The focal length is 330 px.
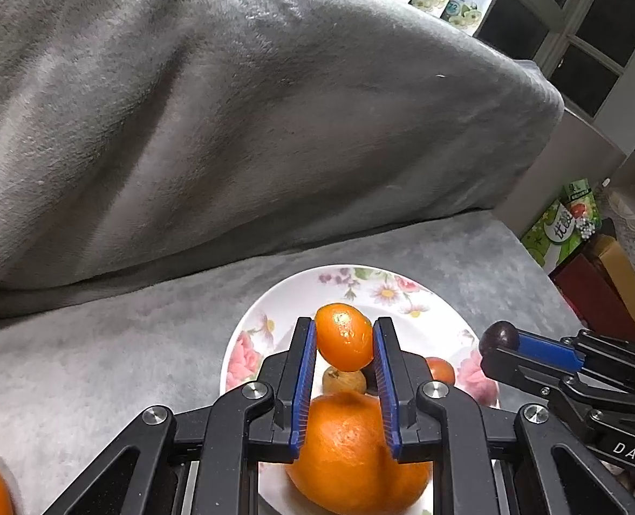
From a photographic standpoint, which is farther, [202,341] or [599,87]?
[599,87]

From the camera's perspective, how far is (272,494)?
0.413 feet

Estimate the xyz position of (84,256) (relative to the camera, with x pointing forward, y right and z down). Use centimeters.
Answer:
(15.7, -13.5, 0.1)

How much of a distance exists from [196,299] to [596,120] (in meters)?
1.926

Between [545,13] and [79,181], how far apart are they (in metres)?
1.886

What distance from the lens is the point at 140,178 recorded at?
0.141 meters

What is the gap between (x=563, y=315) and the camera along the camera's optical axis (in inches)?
12.26

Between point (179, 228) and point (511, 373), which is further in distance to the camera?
point (179, 228)

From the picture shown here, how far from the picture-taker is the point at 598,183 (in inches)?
26.88

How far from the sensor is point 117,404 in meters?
0.150

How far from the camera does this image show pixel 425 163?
0.265 m

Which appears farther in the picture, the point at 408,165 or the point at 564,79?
the point at 564,79

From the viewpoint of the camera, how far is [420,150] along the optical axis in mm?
248

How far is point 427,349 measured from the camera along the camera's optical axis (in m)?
0.221

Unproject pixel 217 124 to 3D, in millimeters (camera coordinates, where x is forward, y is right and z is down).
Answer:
(140, -47, -61)

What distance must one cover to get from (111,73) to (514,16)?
167.7 centimetres

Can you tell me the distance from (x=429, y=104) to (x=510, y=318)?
21.9 cm

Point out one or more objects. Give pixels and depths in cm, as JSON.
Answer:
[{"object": "small oval orange fruit", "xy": [343, 336], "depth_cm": 12.2}, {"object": "plush grey blanket", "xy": [189, 111], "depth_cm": 12.8}]
